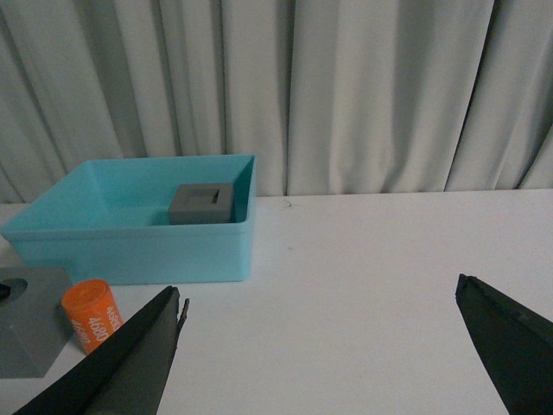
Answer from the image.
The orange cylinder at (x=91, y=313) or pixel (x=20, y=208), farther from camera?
Pixel (x=20, y=208) lies farther out.

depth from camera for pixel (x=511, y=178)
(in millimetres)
Somewhere near 690mm.

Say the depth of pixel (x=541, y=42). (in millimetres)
The camera is 524mm from pixel (x=541, y=42).

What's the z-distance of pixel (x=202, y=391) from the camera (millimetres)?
352mm.

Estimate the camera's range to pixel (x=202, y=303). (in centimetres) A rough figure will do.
Its depth is about 46cm.

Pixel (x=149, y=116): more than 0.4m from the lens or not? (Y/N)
Y

